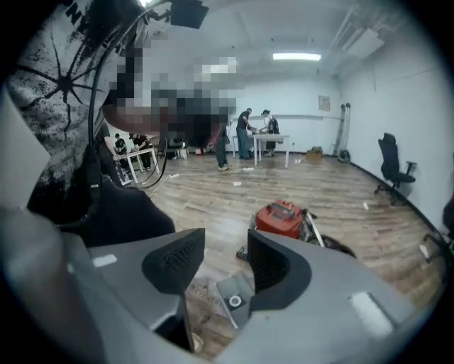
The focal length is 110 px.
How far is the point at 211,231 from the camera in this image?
3.018ft

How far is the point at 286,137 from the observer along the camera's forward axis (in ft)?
6.780

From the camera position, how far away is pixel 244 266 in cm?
59.9

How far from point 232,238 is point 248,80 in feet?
16.078

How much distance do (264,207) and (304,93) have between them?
15.051 ft

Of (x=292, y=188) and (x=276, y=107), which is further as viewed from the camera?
(x=276, y=107)

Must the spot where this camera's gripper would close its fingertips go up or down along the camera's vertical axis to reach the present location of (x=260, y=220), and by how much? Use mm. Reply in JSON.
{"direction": "down", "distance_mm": 145}

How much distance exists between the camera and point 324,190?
51.40 inches

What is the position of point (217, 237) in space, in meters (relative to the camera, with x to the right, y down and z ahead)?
(-0.091, 0.524, 0.856)

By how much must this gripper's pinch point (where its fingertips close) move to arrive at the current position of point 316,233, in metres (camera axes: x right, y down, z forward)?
(0.707, 0.385, 0.528)

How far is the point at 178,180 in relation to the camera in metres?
2.188

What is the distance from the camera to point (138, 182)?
91.89 inches

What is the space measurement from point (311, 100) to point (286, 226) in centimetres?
464.7

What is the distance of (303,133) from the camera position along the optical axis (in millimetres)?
3370

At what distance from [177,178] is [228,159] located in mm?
1780

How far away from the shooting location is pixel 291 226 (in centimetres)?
39.2

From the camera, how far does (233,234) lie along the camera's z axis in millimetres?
866

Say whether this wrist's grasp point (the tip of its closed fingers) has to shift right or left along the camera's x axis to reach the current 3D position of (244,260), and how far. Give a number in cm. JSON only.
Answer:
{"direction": "right", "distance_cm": 12.9}

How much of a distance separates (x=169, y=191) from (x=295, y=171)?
8.314ft

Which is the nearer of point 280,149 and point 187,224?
point 187,224

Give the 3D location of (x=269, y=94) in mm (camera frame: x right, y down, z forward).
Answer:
(1582, -3031, 3236)

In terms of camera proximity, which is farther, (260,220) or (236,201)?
(236,201)

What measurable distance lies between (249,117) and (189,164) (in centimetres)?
296.6

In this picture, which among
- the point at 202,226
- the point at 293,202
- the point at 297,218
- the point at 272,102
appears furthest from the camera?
the point at 272,102

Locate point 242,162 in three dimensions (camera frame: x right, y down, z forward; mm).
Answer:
(436, -418, 3054)

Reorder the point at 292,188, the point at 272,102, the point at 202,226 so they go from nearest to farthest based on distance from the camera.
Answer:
1. the point at 202,226
2. the point at 292,188
3. the point at 272,102

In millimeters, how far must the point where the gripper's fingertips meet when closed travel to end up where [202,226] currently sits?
1004
